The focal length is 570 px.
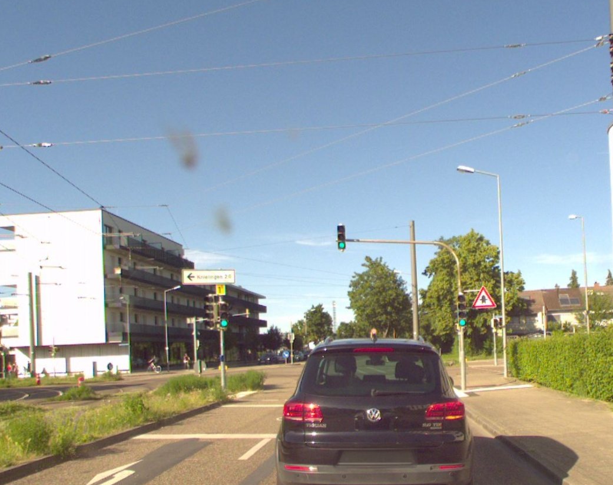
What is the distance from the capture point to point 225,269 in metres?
20.3

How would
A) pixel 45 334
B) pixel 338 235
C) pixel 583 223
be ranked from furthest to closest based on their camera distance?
1. pixel 45 334
2. pixel 583 223
3. pixel 338 235

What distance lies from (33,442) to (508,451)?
6.77 meters

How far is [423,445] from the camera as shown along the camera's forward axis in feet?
14.6

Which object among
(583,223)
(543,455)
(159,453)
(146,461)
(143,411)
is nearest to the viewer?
(543,455)

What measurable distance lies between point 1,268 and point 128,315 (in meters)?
12.4

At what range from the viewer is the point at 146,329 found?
6809 centimetres

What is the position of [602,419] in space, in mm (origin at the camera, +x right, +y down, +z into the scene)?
(5308, 3072, 9286)

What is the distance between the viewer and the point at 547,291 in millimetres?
72346

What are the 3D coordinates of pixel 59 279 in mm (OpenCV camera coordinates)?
(-24251, 4012, 60809)

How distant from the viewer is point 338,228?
19.8 metres

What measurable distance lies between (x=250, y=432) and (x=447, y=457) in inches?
259

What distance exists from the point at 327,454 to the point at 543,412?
8.00m

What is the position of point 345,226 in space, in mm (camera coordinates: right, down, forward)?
(1457, -491, 19931)

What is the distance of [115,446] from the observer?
923 cm

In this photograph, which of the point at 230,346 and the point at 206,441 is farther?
the point at 230,346

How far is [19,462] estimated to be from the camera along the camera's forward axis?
25.2 feet

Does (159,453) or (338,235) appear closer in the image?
(159,453)

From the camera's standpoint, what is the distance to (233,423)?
467 inches

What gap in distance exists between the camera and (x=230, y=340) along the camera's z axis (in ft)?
249

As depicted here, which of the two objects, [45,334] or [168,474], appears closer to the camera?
[168,474]

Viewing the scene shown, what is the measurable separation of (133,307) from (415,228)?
3056cm

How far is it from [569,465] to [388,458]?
2.86 meters
